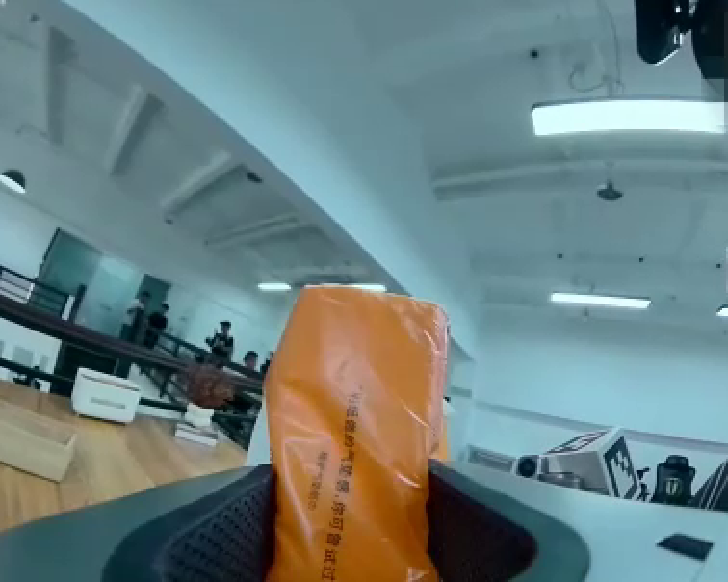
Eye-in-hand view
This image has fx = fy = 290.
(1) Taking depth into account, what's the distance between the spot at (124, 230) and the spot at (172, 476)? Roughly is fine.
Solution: 21 feet
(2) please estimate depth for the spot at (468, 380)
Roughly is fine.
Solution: 15 feet
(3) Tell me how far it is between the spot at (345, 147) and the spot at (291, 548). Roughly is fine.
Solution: 8 feet
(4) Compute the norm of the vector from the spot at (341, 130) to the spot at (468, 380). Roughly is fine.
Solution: 14 feet
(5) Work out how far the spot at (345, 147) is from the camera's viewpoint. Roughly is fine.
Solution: 7 feet
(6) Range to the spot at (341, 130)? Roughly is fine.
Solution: 7 feet
